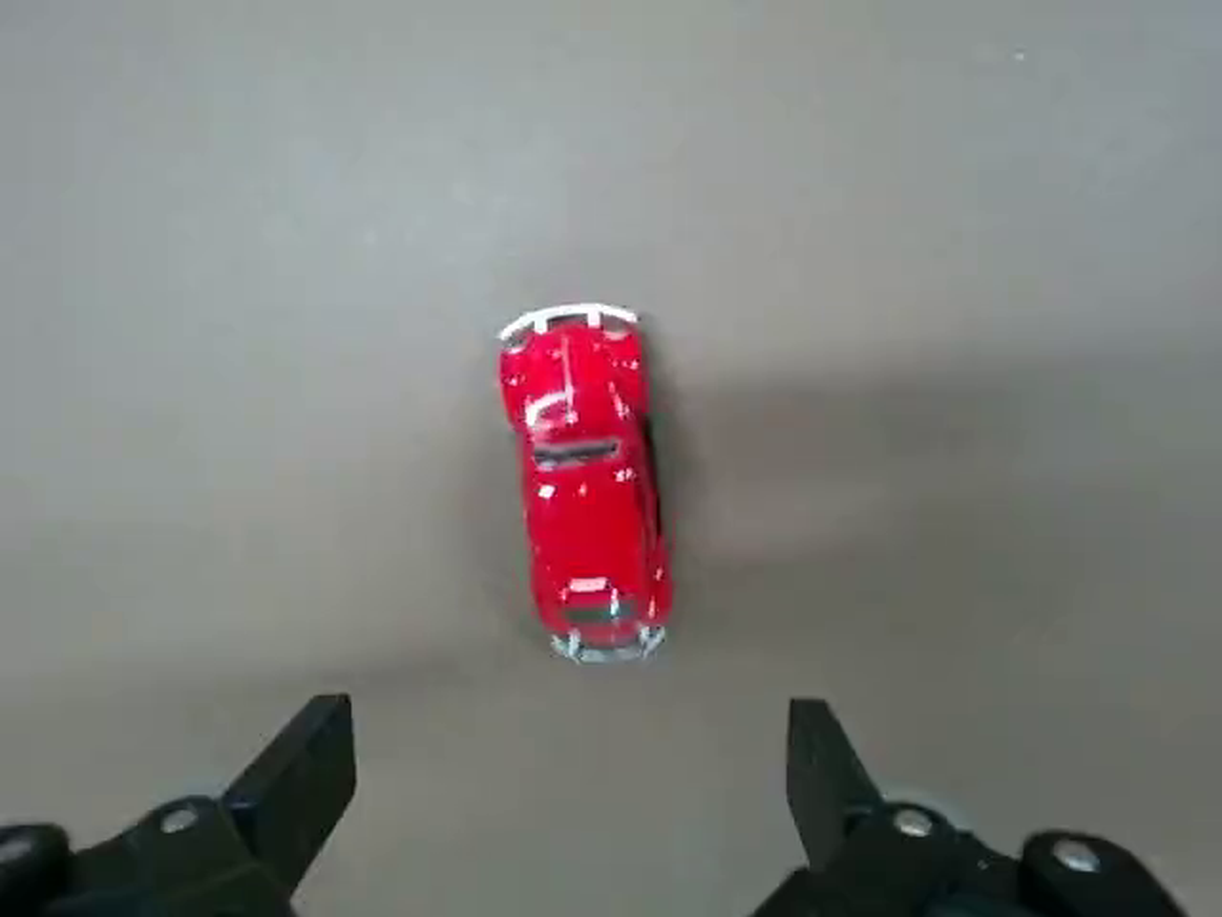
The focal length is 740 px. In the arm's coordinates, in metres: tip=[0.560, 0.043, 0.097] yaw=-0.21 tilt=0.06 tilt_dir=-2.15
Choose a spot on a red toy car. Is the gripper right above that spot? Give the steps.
Red toy car: at (575, 386)
Where the gripper would land: (595, 597)
Error right in the picture: about -0.005 m
Error up in the picture: about 0.063 m
Picture right, in the arm's axes = (cos(yaw), sin(yaw)) = (cos(-0.21), sin(-0.21)) = (0.978, -0.208)
Picture up, in the arm's axes = (-sin(yaw), cos(yaw)) = (0.208, 0.978)
Move = error right * picture right + error up * picture up = -0.005 * (0.978, -0.208) + 0.063 * (0.208, 0.978) = (0.008, 0.063) m
Goal = tip + move = (0.560, 0.043) + (0.008, 0.063) = (0.568, 0.106) m
Length of the move = sqrt(0.008^2 + 0.063^2) = 0.064 m
Lined up (within 0.02 m)? 0.064 >= 0.02, so no
